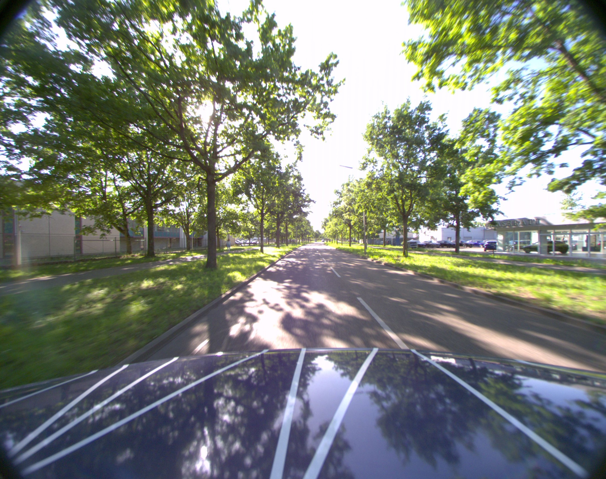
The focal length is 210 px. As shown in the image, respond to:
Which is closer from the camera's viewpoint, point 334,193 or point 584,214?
point 584,214

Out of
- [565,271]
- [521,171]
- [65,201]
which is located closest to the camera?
[521,171]

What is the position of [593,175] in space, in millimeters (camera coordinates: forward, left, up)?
(6227, -8462, 1951)

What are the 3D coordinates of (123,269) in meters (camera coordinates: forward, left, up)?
(11.27, 9.57, -1.46)

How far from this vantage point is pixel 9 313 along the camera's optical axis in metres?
4.63

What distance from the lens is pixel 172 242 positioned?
53.4 metres

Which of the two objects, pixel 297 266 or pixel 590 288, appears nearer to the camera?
pixel 590 288

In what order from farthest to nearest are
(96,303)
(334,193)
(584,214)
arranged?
1. (334,193)
2. (584,214)
3. (96,303)

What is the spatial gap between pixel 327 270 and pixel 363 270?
2003mm

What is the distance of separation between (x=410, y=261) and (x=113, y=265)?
1800 centimetres

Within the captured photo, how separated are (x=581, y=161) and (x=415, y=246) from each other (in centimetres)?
3416

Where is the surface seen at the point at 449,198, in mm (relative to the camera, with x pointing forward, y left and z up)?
(19194, -13104, 3865)

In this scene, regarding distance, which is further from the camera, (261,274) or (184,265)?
(184,265)

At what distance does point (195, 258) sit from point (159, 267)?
5660 mm

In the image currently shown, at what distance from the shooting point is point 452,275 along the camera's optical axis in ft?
28.6

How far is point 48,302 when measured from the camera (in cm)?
541

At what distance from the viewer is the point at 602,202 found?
10.7 meters

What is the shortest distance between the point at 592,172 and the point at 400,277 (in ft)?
21.4

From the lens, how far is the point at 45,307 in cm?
502

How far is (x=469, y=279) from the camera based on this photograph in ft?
26.4

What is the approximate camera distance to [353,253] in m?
23.9

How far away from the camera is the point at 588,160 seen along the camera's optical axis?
21.5 feet

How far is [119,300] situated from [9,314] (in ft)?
5.86
